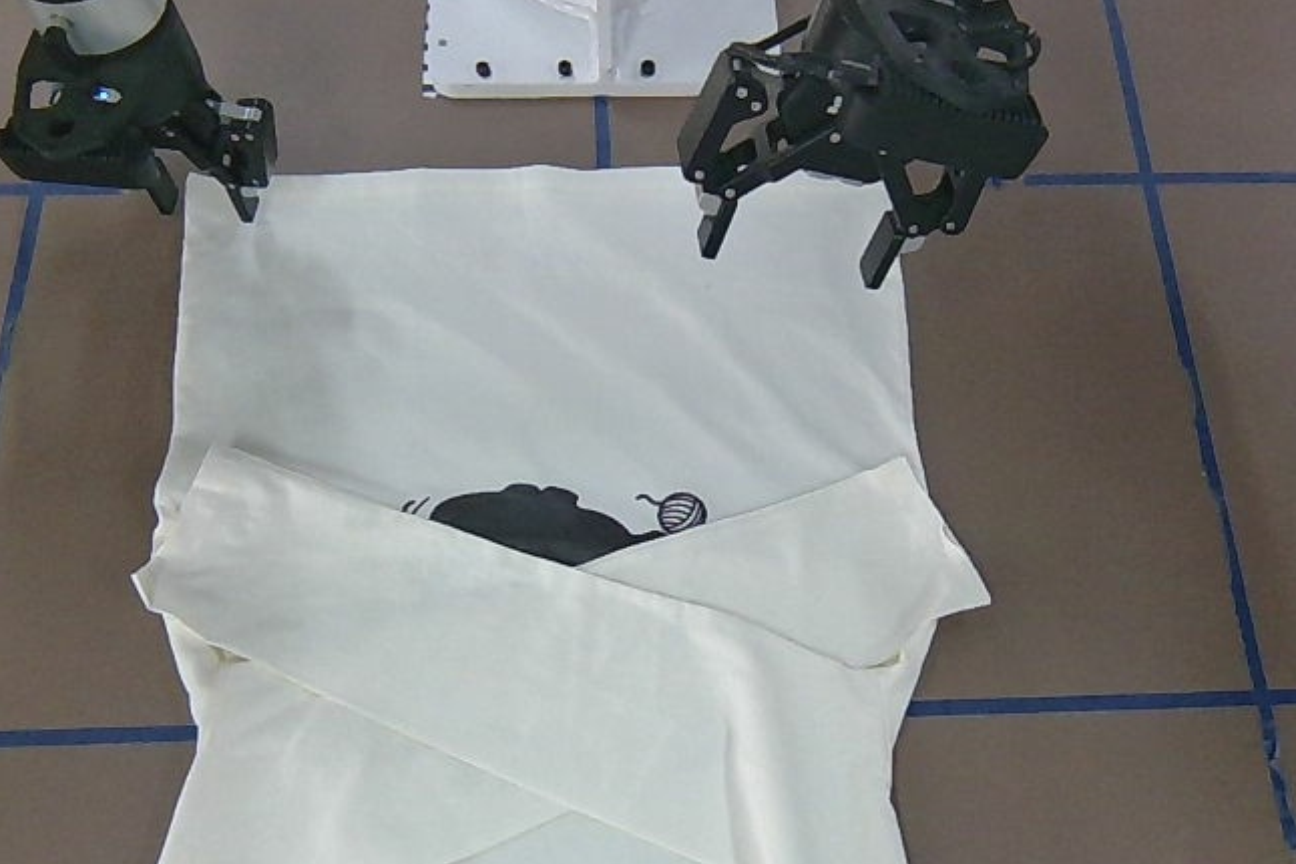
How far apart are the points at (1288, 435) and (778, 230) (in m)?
0.38
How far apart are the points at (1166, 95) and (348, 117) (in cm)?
61.6
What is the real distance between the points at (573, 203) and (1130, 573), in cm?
45.7
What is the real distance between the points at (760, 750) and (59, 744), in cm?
41.0
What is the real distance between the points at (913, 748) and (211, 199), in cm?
60.8
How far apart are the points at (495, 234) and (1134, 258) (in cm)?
45.5
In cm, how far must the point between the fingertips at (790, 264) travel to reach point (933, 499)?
23.3
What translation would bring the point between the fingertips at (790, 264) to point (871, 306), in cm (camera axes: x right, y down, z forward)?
7.0, -1.7, 23.5
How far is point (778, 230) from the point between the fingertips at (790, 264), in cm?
26.9
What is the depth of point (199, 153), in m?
0.88
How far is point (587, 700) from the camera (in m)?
0.83
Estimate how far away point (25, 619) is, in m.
0.84
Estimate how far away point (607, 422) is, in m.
0.91
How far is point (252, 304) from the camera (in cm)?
93.8
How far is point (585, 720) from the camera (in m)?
0.82
